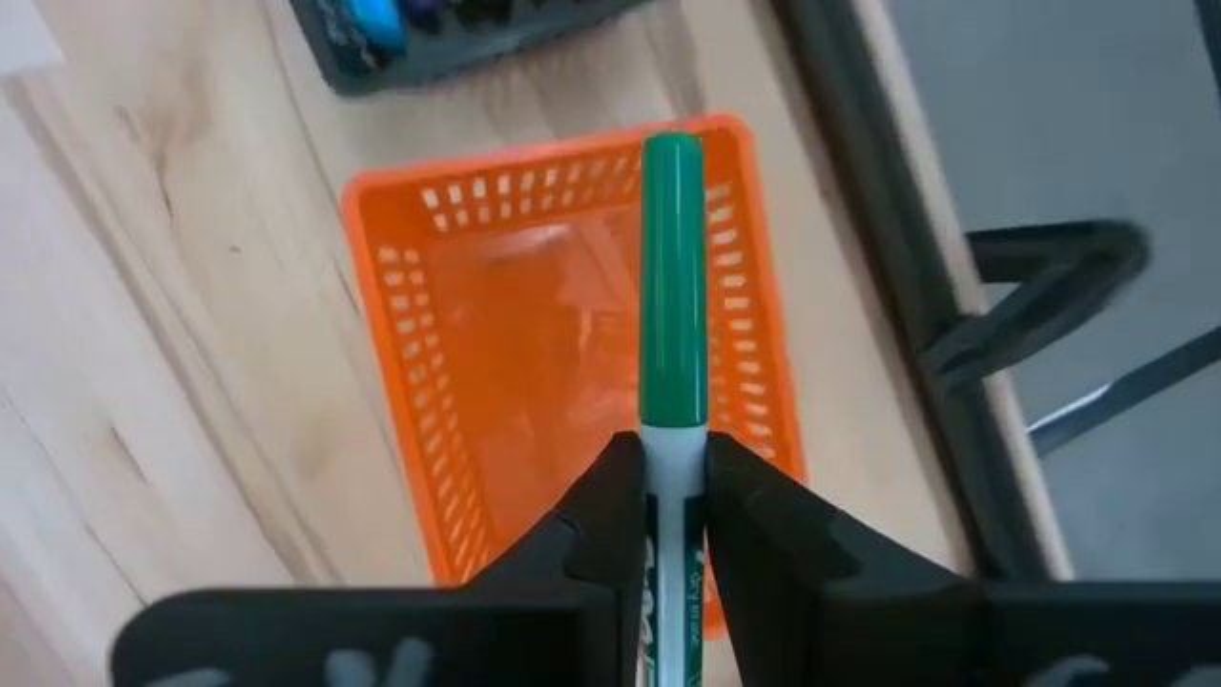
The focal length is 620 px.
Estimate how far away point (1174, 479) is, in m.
1.364
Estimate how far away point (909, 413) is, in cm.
25.6
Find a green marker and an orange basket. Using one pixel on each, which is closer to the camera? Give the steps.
Green marker: at (672, 187), depth: about 9.7 cm
Orange basket: at (493, 237), depth: about 22.1 cm
Depths: 9.7 < 22.1
Closer to the camera: green marker
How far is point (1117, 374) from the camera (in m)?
1.308
